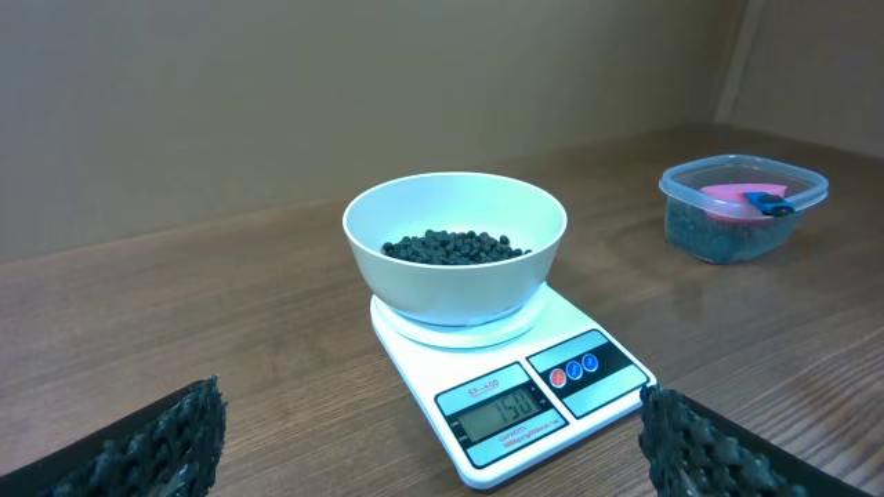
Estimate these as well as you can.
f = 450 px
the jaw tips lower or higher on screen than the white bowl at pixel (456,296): lower
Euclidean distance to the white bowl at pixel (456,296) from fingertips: 190 millimetres
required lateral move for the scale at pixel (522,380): right
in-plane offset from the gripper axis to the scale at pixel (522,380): 53 millimetres right; 138 millimetres down
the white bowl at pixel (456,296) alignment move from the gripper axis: 9 millimetres right; 79 millimetres down
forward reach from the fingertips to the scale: 161 millimetres
